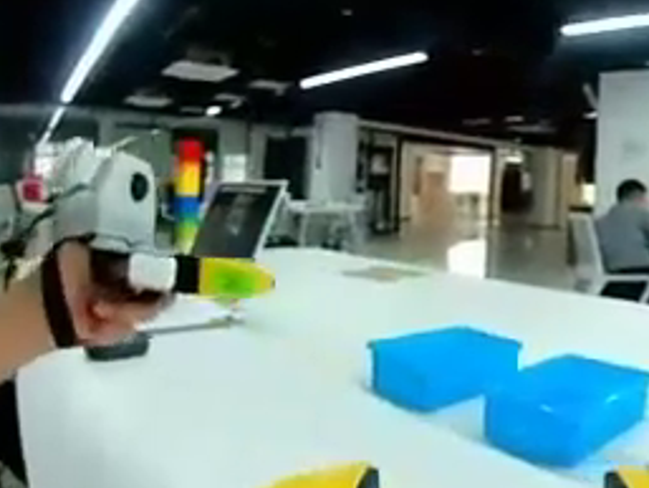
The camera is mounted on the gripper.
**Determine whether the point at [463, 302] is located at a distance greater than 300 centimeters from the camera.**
No

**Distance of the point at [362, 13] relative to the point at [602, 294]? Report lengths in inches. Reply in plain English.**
Measured point to point, the point at [602, 294] and the point at [362, 13] are 123.2 inches apart.

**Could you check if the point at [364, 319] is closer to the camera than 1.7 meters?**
Yes

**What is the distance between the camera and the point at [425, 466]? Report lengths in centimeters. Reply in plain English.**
In camera coordinates, the point at [425, 466] has a depth of 44.6 centimeters.

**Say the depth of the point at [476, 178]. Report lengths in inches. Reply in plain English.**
The estimated depth of the point at [476, 178] from the camera is 180.8 inches.

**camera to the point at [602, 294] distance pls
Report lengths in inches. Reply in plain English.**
The estimated depth of the point at [602, 294] from the camera is 102.0 inches.

